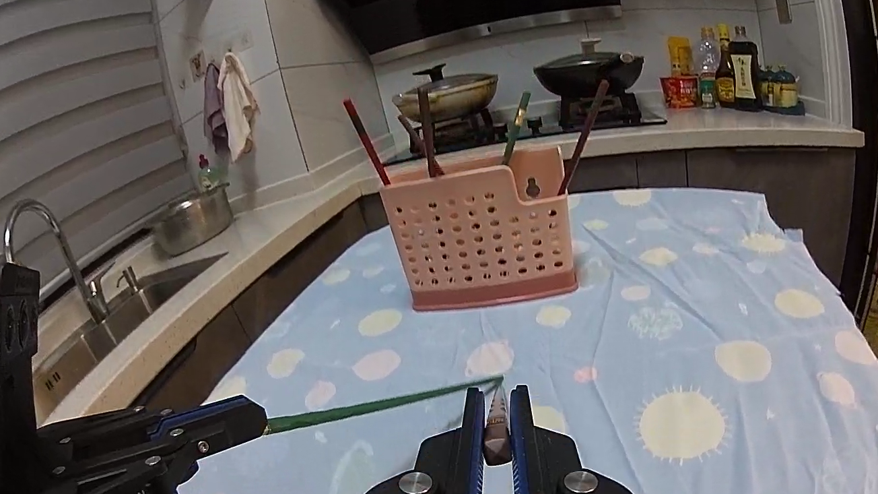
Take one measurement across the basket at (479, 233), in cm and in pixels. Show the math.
Actual span ≈ 17.9 cm
Edge pixels: (396, 245), (569, 217)
Span in the image = √((569 − 396)² + (245 − 217)²) = 175 px
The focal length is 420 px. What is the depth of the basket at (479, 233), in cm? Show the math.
Distance = focal length × actual span / span in the image = 420 × 17.9 / 175 = 43.0 cm
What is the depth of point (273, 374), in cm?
40.1
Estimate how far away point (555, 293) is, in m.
0.437
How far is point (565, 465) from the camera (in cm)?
8.8
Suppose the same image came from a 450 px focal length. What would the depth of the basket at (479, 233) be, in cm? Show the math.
Distance = focal length × actual span / span in the image = 450 × 17.9 / 175 = 46.0 cm
